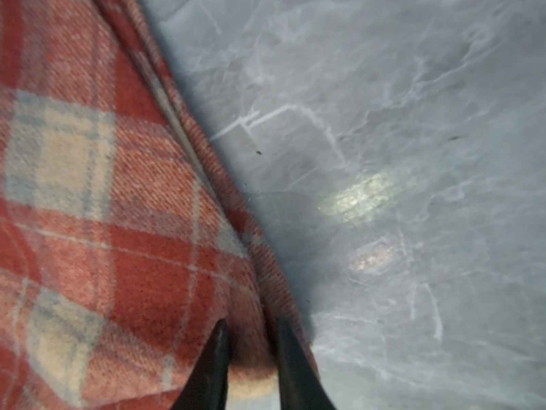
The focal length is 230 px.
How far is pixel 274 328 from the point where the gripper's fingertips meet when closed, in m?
0.012

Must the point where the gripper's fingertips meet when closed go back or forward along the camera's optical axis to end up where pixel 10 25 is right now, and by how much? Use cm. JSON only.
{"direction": "back", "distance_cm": 1.7}

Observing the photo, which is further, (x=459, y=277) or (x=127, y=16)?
(x=459, y=277)

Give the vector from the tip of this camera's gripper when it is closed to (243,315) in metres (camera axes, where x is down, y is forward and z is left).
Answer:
(-0.004, 0.002, 0.003)

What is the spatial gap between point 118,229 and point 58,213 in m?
0.024

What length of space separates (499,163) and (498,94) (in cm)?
2.4

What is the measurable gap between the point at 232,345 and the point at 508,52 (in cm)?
14.7

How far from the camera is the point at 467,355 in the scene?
0.115m

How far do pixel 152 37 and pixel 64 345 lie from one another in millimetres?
137

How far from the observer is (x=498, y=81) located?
0.091 metres

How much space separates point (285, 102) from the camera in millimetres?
97

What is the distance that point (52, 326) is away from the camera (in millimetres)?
103

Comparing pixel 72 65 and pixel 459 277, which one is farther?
pixel 459 277

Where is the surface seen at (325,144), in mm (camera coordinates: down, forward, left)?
(-24, 99, -22)

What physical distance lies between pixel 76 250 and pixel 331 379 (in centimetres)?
13.5

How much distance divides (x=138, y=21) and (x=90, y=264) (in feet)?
0.326

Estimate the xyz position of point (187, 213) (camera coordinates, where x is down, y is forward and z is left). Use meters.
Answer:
(0.003, 0.094, 0.036)

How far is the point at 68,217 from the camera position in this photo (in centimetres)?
8.8

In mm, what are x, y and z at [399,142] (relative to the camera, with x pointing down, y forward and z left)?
(-24, 98, -51)

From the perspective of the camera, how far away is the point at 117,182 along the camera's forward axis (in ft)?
0.292

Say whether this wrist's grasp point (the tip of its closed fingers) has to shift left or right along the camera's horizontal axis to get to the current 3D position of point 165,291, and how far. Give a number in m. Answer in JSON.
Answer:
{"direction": "left", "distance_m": 0.039}

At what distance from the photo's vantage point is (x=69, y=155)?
0.279 feet

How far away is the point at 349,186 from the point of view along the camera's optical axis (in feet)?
0.336

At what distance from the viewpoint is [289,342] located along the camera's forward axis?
0.261 feet
